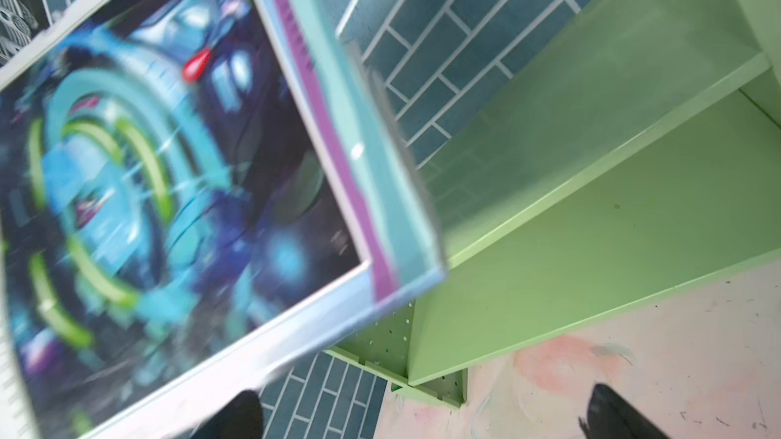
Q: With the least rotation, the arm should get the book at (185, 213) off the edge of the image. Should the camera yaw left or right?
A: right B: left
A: A
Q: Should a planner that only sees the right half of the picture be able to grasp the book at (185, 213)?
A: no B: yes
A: A
